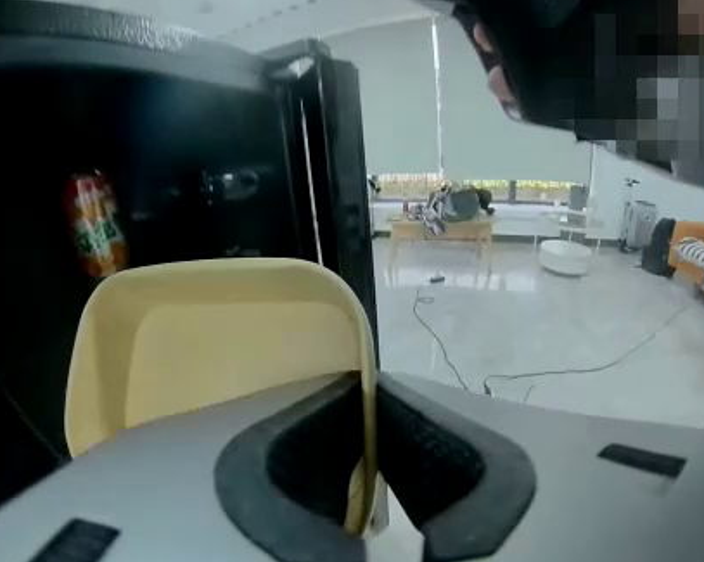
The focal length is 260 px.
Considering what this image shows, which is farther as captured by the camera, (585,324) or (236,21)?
(236,21)

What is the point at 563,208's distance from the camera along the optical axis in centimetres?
367.3

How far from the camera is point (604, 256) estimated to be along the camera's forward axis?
2821mm

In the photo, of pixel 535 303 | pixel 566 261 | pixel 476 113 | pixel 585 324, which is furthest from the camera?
pixel 476 113

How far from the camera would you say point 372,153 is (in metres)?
3.445

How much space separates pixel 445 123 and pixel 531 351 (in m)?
3.160

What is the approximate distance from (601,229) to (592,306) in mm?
2387

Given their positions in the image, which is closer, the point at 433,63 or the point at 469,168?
the point at 433,63

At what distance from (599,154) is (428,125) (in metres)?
3.198

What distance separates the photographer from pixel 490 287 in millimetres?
2400

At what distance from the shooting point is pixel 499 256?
3.227 metres

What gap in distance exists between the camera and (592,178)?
3.264 m

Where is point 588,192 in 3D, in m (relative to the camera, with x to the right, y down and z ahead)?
(4.093, -1.401, 3.351)

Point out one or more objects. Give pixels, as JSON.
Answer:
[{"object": "can", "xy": [94, 220]}, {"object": "container", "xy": [220, 343]}]

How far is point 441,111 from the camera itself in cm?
305.7

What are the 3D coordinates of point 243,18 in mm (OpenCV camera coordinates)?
(-1569, -3533, 2376)

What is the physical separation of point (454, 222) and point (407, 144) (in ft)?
5.018

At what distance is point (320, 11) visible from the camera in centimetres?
236.2
